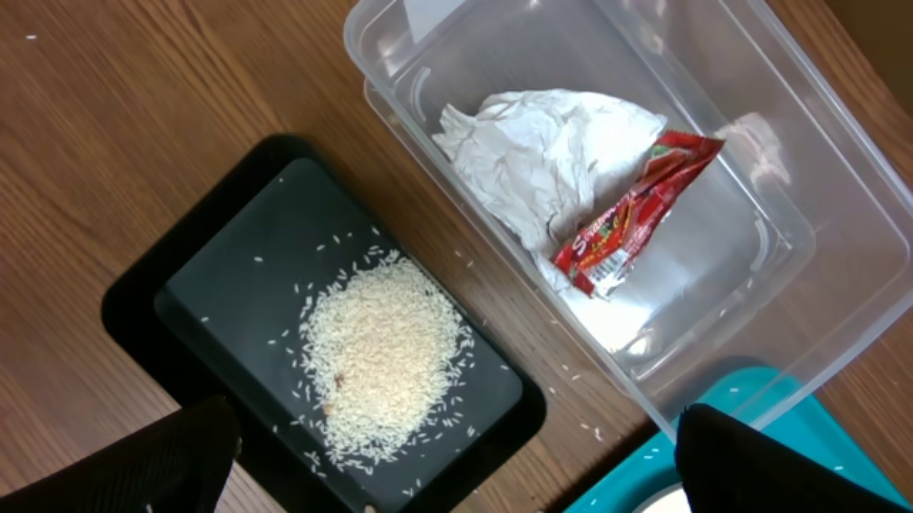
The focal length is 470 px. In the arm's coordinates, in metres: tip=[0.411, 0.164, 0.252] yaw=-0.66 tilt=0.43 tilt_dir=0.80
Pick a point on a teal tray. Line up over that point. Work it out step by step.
Teal tray: pixel (806, 429)
Spot straight below the gripper: (440, 291)
Error right in the image ~ 0.288 m
Error up in the image ~ -0.108 m
Image right, in the arm's axes = (cos(yaw), sin(yaw)) = (cos(-0.66), sin(-0.66)) = (0.790, -0.613)
Image up, in the arm's axes = (-sin(yaw), cos(yaw)) = (0.613, 0.790)
Move = error right * image right + error up * image up = 0.288 * (0.790, -0.613) + (-0.108) * (0.613, 0.790) = (0.161, -0.262) m
Target = tip + move = (0.411, 0.164) + (0.161, -0.262) = (0.572, -0.098) m
Distance to move = sqrt(0.161**2 + (-0.262)**2) = 0.308 m
Already lined up (within 0.02 m)? 0.308 >= 0.02, so no
